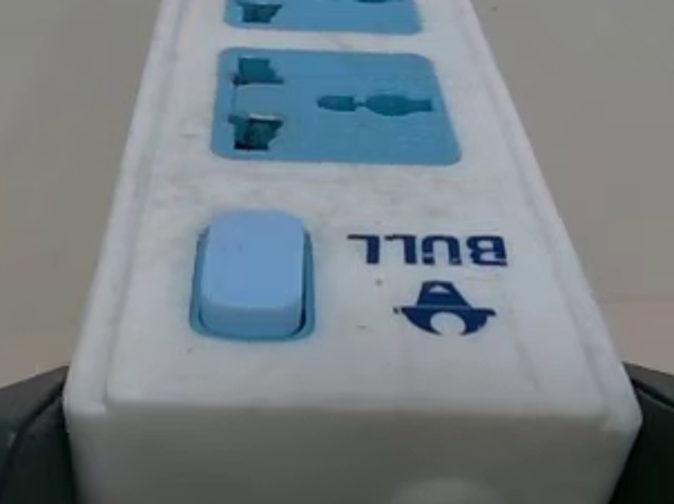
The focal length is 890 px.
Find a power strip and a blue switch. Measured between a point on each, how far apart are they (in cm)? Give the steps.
Power strip: at (347, 353), depth ≈ 8.4 cm
Blue switch: at (253, 264), depth ≈ 8.8 cm
Difference across the image ≈ 1.2 cm
Depth difference = 8.8 - 8.4 = 0.4 cm
Distance = √(difference across the image² + depth difference²) = √(1.2² + 0.4²) = 1.3 cm
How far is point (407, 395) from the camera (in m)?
0.080
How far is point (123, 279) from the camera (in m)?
0.092
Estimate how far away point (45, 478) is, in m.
0.079
